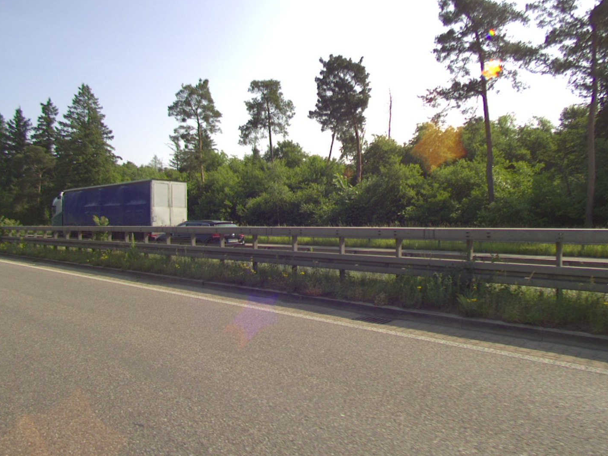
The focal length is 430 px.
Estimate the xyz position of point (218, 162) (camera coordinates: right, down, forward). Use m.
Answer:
(-14.37, -10.62, 71.14)

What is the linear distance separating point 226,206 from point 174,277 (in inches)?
1663

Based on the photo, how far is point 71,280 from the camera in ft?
37.2

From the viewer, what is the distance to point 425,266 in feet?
24.4

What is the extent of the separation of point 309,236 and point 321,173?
145 feet

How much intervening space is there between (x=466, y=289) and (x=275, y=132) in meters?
41.2

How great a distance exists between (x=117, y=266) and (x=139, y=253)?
2.49 ft

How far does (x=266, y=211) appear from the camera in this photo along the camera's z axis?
43570 mm

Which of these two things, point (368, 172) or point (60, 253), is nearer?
point (60, 253)

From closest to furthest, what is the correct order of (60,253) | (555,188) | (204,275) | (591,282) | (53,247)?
(591,282) → (204,275) → (60,253) → (53,247) → (555,188)

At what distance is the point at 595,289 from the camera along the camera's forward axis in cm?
583

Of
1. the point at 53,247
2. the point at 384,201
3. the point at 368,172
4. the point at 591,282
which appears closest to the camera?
the point at 591,282

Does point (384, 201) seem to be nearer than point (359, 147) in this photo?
Yes

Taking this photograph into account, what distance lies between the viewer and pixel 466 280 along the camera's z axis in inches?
261

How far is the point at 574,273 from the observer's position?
6.00 meters

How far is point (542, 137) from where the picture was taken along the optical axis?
5156 cm

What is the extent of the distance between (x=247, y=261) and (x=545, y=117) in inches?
2360

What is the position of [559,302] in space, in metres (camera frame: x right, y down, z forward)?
(3.33, 0.94, 5.70)

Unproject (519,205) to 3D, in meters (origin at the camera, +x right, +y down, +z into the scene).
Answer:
(14.67, -1.47, 29.54)

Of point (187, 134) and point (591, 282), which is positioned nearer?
point (591, 282)

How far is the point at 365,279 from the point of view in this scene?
8.48 m

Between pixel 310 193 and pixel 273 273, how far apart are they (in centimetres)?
3465

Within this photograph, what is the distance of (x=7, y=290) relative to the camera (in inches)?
386
